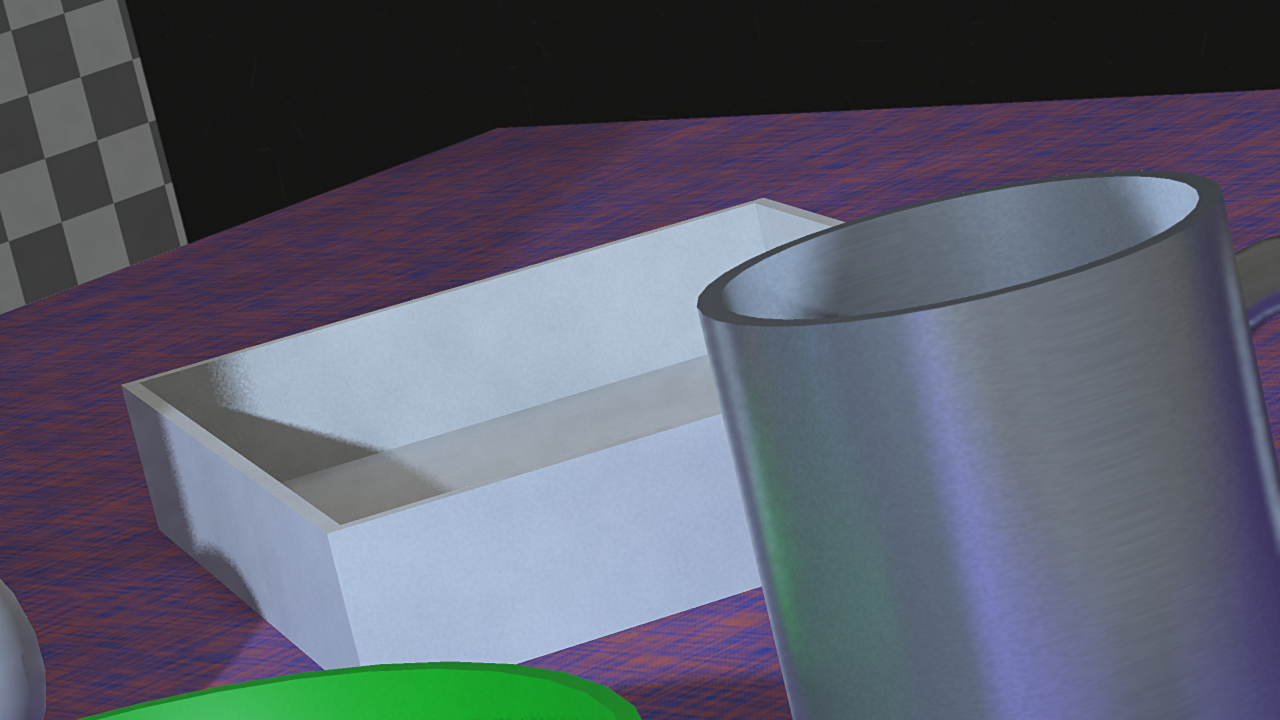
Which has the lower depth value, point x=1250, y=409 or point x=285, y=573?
point x=1250, y=409
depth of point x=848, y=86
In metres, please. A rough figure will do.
4.18
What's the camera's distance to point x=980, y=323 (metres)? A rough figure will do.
0.52
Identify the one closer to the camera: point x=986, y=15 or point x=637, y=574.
point x=637, y=574
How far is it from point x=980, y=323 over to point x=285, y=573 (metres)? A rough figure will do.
0.31
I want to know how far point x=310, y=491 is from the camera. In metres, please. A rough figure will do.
0.93
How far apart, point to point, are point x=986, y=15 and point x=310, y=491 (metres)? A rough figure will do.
3.38
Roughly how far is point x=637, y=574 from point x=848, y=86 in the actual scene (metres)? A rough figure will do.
3.42
